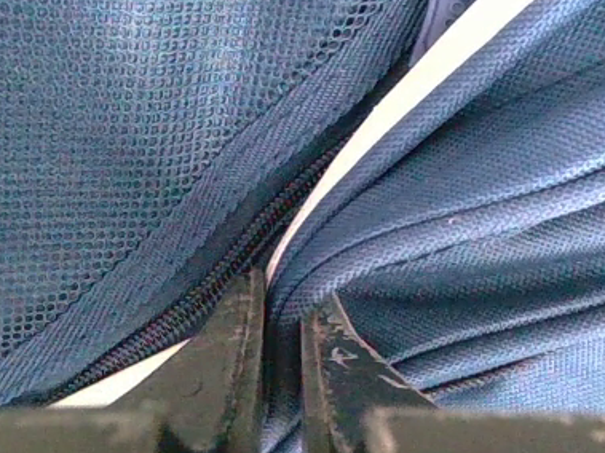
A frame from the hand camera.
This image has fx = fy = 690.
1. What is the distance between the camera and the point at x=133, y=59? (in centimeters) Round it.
The depth is 13 centimeters.
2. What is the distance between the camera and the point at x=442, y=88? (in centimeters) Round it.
The depth is 13 centimeters.
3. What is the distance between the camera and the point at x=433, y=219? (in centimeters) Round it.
The depth is 13 centimeters.
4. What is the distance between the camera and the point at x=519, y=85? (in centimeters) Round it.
The depth is 13 centimeters.
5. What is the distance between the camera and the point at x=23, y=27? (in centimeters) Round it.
The depth is 12 centimeters.
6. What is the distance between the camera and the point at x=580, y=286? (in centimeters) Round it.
The depth is 15 centimeters.
